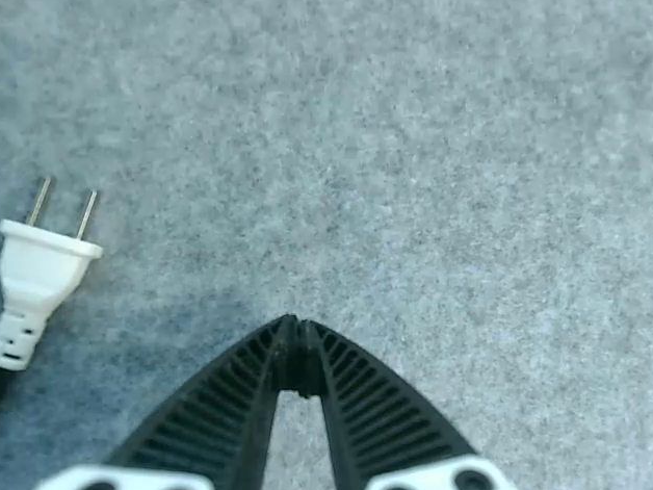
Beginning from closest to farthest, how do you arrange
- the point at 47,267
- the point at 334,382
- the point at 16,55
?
the point at 334,382 < the point at 47,267 < the point at 16,55

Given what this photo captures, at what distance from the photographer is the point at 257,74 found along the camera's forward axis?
158mm

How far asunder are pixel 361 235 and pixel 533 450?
0.281 feet

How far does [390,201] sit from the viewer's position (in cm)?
15.5

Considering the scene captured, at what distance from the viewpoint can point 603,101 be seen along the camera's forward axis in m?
0.17

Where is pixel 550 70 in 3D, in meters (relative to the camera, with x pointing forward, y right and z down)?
(0.172, 0.083, -0.065)

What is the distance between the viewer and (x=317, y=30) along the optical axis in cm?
16.4

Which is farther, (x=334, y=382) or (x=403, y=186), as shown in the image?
(x=403, y=186)

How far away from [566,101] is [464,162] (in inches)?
1.89

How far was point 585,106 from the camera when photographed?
17.1 centimetres

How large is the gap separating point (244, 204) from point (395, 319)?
0.06 m

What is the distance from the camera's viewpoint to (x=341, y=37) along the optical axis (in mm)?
165

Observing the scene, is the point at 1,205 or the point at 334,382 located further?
the point at 1,205

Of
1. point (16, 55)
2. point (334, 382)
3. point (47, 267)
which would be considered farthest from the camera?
point (16, 55)

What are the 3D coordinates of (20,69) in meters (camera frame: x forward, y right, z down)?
(0.149, -0.096, -0.055)

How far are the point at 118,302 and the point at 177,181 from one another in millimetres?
40

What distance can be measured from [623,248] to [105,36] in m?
0.19

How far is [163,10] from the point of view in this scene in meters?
0.16

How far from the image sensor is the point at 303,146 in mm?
155

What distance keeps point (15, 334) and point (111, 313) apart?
0.02 meters

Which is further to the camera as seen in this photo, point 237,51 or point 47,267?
point 237,51

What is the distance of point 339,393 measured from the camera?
0.323 ft

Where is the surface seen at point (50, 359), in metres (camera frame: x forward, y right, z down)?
(0.134, -0.078, 0.032)
